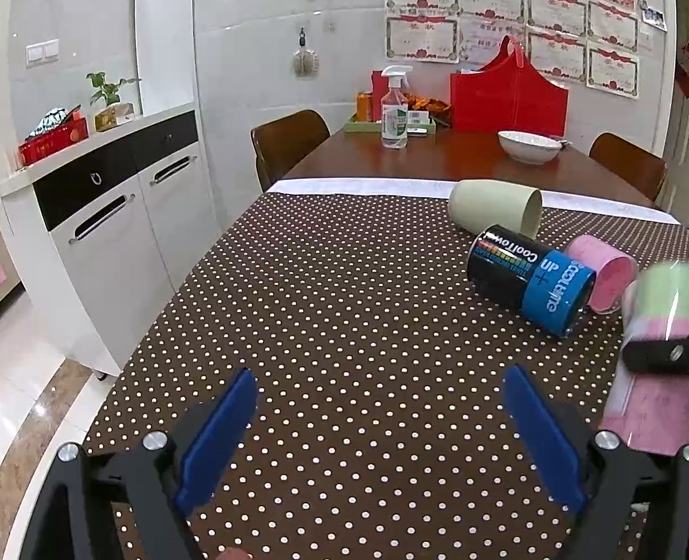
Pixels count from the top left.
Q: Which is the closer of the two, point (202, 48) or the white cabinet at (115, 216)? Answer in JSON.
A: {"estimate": "white cabinet at (115, 216)"}
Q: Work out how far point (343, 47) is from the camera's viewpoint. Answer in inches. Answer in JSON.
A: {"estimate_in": 43.5}
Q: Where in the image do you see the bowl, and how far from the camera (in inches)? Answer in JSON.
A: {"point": [529, 147], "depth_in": 26.5}
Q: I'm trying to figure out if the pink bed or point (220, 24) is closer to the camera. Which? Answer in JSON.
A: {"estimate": null}
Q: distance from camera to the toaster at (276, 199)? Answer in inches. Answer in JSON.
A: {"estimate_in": null}
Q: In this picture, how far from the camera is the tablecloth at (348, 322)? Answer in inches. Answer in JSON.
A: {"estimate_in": 11.8}
